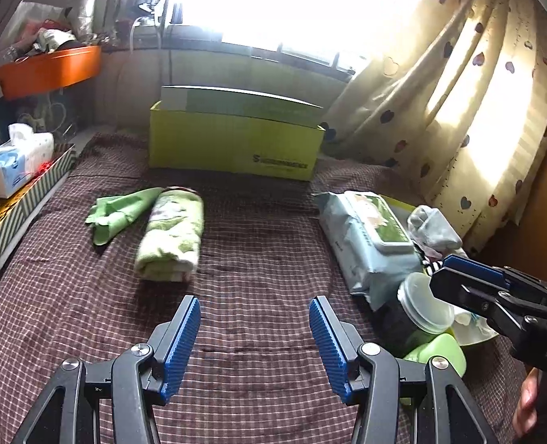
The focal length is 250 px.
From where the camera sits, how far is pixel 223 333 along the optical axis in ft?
0.616

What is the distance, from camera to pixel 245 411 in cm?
14.1

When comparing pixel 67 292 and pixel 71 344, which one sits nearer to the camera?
pixel 71 344

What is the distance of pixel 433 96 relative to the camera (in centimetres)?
50.6

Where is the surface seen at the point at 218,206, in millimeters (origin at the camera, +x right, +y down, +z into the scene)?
(-71, -21, 315)

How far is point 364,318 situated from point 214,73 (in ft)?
1.813

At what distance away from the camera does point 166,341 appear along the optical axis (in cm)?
7.8

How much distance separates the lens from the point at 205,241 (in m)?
0.265

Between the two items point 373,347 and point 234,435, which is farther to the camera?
point 234,435

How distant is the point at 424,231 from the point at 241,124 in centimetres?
31.8

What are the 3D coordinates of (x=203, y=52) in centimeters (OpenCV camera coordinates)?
(-14.9, -39.1, 45.2)

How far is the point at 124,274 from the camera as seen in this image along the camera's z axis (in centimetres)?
19.9

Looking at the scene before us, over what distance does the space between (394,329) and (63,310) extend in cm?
31.3

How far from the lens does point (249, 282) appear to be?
23.6cm

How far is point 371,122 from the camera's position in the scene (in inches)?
21.54

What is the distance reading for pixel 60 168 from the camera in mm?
285

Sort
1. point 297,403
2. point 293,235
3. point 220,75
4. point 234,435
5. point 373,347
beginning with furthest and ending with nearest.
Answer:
point 220,75
point 293,235
point 297,403
point 234,435
point 373,347

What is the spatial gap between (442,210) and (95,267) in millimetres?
1033

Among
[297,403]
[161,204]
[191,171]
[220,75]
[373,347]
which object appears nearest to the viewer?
[373,347]

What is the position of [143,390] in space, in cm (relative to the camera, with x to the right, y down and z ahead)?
(-4.0, 5.2, 5.6)

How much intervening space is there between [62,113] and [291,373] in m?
0.608

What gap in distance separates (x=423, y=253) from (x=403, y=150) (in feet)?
1.453

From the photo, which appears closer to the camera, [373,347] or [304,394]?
[373,347]
